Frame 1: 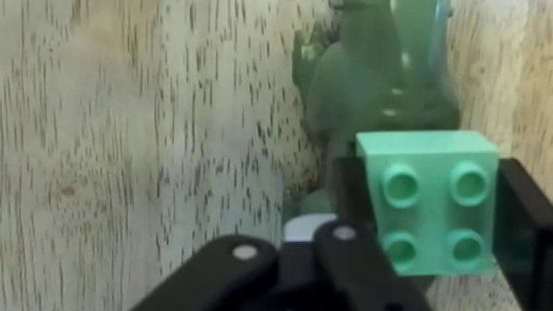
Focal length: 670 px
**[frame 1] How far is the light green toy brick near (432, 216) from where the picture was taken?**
6.3 inches

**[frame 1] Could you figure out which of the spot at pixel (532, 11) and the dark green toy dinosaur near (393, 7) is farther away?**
The spot at pixel (532, 11)

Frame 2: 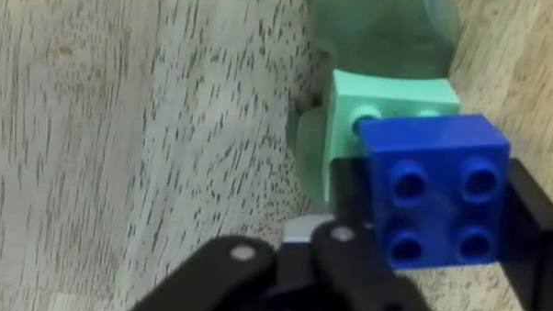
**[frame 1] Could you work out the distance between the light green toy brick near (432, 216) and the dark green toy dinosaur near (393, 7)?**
2.3 inches

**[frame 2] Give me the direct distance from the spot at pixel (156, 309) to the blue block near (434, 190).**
2.7 inches

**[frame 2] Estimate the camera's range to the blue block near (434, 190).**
5.8 inches

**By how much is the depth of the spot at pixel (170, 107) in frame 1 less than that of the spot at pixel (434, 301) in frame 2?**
2.5 inches

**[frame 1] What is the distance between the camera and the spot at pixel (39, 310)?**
9.3 inches

